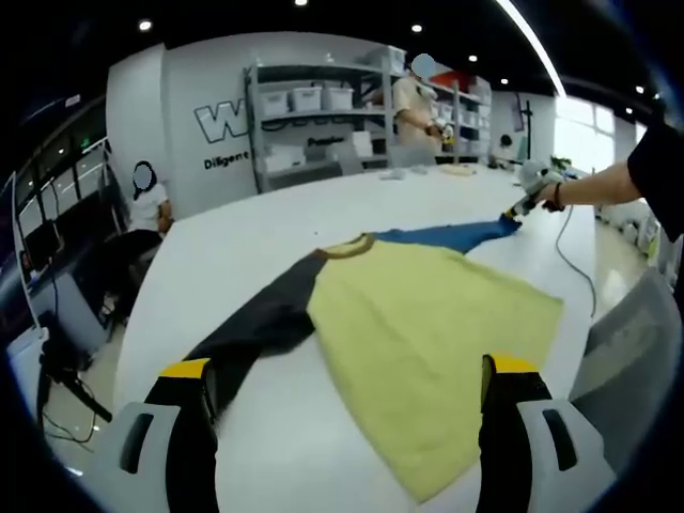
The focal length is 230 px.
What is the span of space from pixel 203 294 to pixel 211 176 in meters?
2.343

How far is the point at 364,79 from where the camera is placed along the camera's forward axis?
2431 millimetres

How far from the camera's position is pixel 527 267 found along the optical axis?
360 millimetres

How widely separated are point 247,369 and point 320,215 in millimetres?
507

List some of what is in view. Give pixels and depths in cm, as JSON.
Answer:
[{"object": "garment", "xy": [428, 321], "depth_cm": 28.4}, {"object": "white wall", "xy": [203, 96], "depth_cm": 165.3}]

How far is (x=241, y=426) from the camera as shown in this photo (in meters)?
0.166

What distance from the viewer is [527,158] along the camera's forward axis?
4.758 ft

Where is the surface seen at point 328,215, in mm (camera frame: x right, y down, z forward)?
(-53, -119, 662)

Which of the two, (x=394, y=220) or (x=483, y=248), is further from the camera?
(x=394, y=220)

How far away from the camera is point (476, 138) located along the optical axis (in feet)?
12.162

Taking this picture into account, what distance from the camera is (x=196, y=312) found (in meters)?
0.321

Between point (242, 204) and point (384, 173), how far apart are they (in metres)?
0.737

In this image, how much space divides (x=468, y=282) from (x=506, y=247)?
0.648ft

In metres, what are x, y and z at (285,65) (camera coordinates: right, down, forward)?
(-0.574, -1.795, 1.526)

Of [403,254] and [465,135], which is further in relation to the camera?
[465,135]

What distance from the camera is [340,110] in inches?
77.29

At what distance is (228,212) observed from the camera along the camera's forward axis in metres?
0.813

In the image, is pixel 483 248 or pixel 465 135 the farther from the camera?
pixel 465 135
